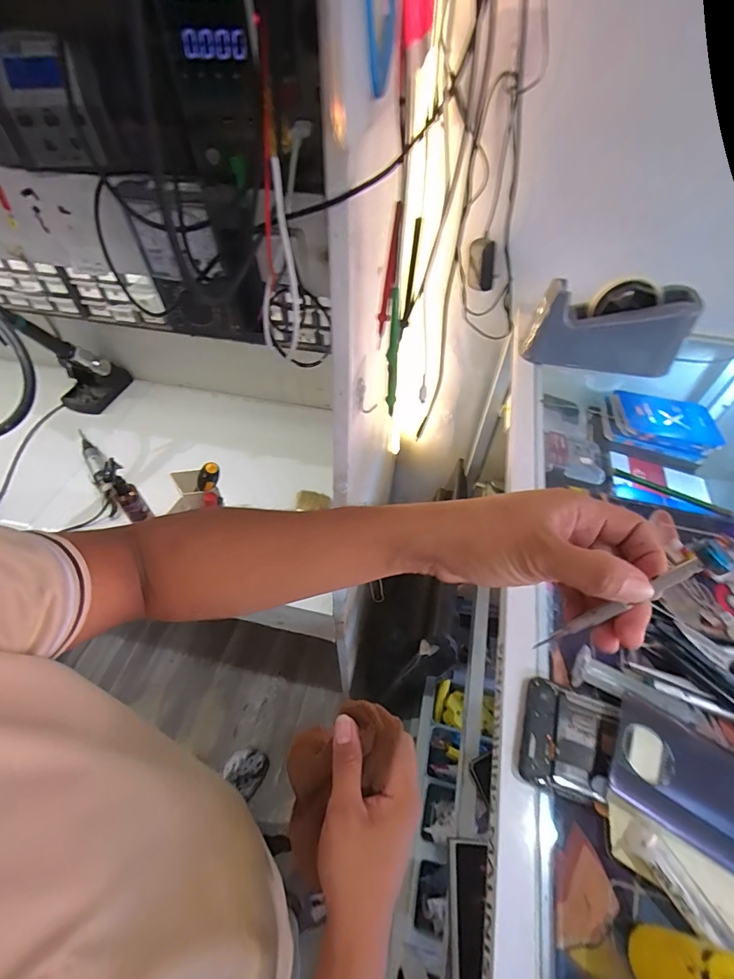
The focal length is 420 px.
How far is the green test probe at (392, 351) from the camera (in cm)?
39.7
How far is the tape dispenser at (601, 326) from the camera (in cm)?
58.0
